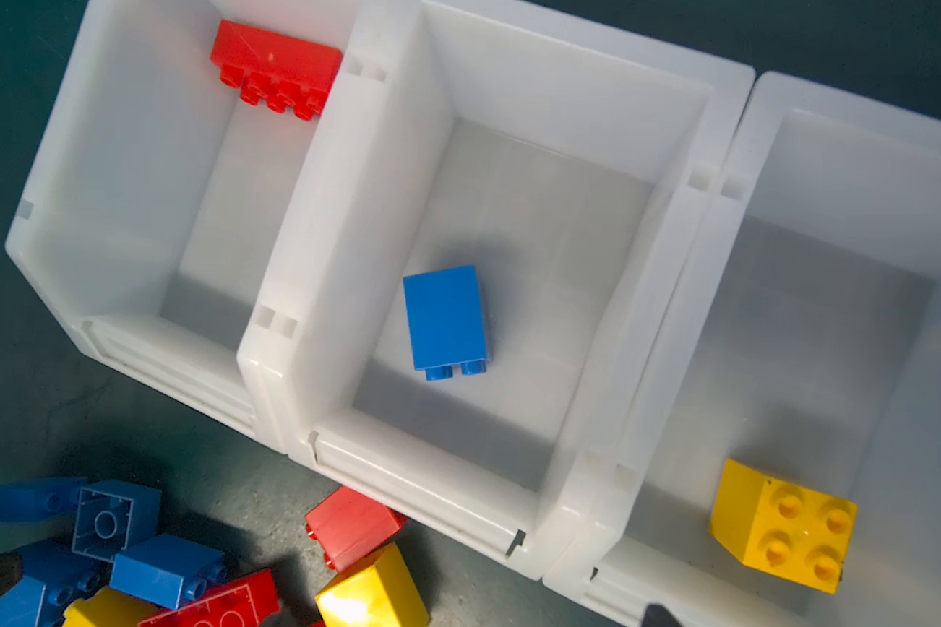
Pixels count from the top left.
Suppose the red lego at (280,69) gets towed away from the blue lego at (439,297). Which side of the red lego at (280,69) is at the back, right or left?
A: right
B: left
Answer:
A
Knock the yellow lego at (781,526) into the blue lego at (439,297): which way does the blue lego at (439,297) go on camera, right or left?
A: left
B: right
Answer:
A
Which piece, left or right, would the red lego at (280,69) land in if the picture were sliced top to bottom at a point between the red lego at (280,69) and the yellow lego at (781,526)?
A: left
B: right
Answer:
A
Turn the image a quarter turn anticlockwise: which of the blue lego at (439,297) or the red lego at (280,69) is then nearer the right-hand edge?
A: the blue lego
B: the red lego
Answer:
A
